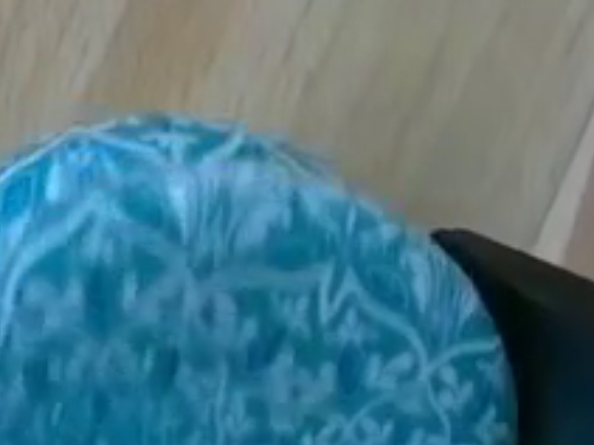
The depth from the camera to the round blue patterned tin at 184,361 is 8 centimeters.
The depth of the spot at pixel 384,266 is 8 centimeters.
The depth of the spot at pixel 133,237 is 8 centimeters.
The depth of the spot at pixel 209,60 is 27 centimeters.
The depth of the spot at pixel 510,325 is 10 centimeters.
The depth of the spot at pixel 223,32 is 27 centimeters.
